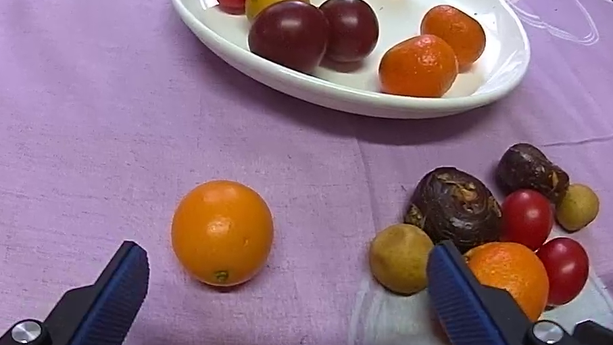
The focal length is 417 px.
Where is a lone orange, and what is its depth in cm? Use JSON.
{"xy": [222, 234], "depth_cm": 13.4}
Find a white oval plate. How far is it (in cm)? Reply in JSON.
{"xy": [503, 81], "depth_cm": 21.7}
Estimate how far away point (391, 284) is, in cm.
15.3
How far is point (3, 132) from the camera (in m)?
0.18
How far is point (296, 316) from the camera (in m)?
0.15
